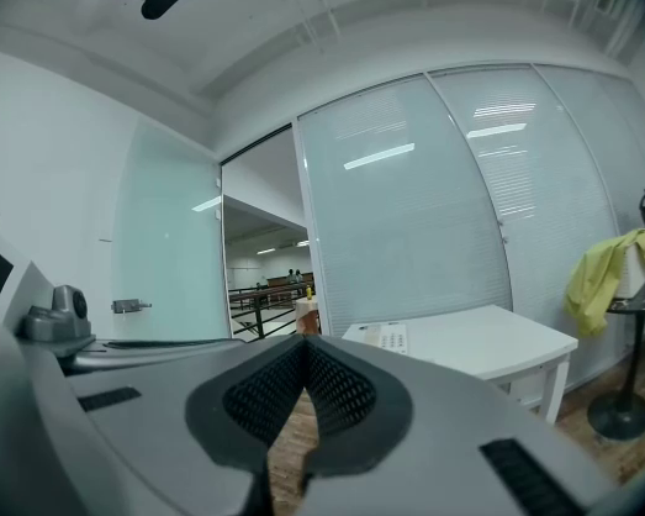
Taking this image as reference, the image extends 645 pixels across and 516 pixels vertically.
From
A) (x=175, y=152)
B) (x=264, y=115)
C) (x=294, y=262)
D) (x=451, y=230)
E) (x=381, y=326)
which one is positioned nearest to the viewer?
(x=381, y=326)

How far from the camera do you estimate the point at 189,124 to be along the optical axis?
1516mm

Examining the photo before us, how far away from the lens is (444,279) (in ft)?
2.949

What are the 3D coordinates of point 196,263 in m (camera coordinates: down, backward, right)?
(0.055, -1.274, -0.981)

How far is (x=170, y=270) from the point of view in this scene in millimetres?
1080

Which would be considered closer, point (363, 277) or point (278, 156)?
point (363, 277)

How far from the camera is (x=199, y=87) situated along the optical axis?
1.390m

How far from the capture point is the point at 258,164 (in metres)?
2.360

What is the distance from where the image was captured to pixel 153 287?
95.4 cm

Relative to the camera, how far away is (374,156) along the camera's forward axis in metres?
1.049

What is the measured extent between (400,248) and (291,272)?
10.438 feet

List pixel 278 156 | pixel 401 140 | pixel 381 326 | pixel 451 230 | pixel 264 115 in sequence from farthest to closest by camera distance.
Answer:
pixel 278 156
pixel 264 115
pixel 401 140
pixel 451 230
pixel 381 326

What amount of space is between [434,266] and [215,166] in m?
1.996

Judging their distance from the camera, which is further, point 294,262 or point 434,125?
point 294,262

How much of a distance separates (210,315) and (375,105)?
1995 millimetres

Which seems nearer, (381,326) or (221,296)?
(381,326)

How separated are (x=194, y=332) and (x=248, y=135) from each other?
1.756 metres

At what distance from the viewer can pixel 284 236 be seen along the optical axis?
4.059 metres

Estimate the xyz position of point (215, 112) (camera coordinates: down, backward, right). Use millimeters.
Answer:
(-1794, -1698, -1311)

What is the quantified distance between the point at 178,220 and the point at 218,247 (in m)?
0.416

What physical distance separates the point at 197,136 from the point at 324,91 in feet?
5.048

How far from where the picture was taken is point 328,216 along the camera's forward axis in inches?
45.44

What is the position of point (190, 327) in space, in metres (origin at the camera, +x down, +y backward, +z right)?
(0.528, -1.139, -0.955)
